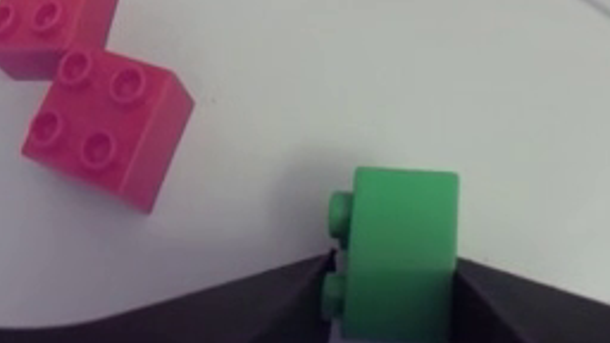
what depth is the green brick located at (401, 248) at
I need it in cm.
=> around 9.5 centimeters
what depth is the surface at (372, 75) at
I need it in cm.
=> around 13.7 centimeters
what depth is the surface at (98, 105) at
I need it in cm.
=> around 12.1 centimeters
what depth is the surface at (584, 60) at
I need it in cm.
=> around 13.3 centimeters
